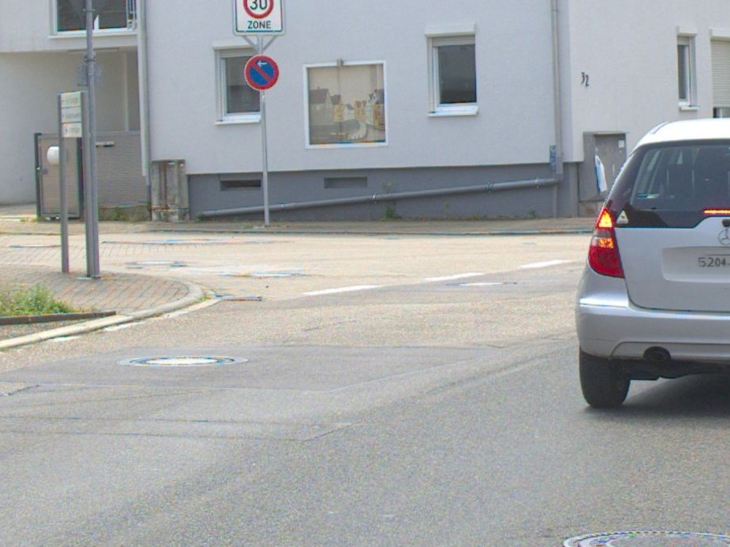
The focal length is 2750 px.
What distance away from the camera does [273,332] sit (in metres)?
20.8

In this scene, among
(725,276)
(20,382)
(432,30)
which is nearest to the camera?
(725,276)

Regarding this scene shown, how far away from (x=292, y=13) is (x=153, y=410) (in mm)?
30817

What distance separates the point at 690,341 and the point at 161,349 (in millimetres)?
6000

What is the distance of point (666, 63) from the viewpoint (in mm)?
47034

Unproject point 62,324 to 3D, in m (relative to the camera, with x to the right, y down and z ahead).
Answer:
(-2.36, 0.39, 21.54)

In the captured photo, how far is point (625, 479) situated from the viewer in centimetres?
1230

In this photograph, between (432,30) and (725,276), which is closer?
(725,276)

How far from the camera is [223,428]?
46.8ft

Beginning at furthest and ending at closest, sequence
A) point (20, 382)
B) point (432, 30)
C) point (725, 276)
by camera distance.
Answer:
1. point (432, 30)
2. point (20, 382)
3. point (725, 276)

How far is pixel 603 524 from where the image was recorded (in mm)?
10951

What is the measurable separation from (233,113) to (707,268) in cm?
3436

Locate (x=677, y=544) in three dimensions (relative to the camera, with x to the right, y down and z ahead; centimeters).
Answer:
(117, 101, 1038)

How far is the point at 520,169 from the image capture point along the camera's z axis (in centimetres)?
4528

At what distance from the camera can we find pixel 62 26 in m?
57.9

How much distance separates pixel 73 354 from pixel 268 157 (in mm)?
29334

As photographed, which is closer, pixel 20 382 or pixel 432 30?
pixel 20 382

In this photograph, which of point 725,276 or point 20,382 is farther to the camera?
point 20,382

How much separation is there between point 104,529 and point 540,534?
1.69 m

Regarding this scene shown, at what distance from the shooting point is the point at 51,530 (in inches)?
425

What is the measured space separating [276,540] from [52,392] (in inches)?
234

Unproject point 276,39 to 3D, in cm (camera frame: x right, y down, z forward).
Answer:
(-153, -402, 4765)

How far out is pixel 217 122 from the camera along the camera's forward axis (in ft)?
159
